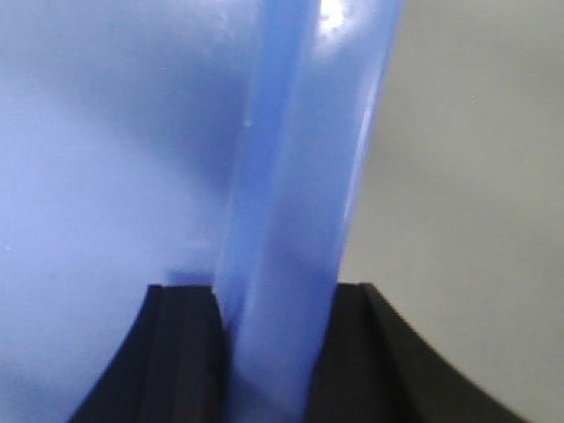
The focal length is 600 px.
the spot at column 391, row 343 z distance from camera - 0.09 metres
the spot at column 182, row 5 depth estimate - 0.14 metres
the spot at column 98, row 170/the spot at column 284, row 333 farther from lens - the spot at column 98, row 170
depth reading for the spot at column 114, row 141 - 0.15 metres
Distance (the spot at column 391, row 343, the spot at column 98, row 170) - 0.09 metres
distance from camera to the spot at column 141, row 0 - 0.14 metres
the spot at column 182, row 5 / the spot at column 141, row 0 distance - 0.01 metres
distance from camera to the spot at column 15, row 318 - 0.16 metres
